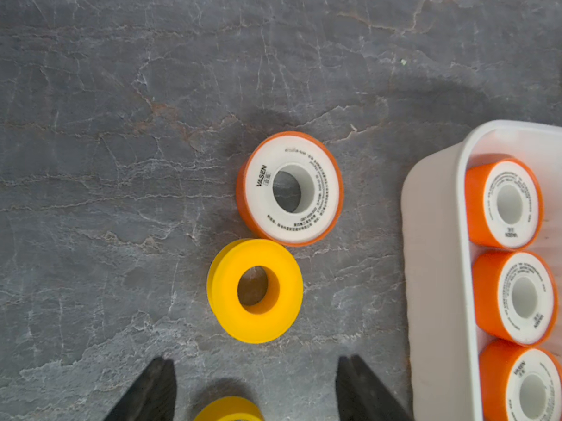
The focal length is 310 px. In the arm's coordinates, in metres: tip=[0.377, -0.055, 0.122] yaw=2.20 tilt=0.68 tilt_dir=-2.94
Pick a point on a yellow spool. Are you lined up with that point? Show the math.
Yellow spool: at (259, 322)
Where the gripper would land if it went straight down: (200, 303)
Gap right in the image ≈ 0.031 m
Gap up in the image ≈ -0.008 m
Image right, in the arm's axes = (cos(yaw), sin(yaw)) = (cos(2.20), sin(2.20)) = (-0.589, 0.808)
Image up, in the arm's axes = (-sin(yaw), cos(yaw)) = (-0.808, -0.589)
Move = gap right × image right + gap up × image up = 0.031 × (-0.589, 0.808) + (-0.008) × (-0.808, -0.589) = (-0.012, 0.030) m
Target = tip + move = (0.377, -0.055) + (-0.012, 0.030) = (0.365, -0.025) m
Distance to move = √((-0.012)² + 0.030²) = 0.032 m
Lined up (within 0.02 m)? 0.032 ≥ 0.02, so no
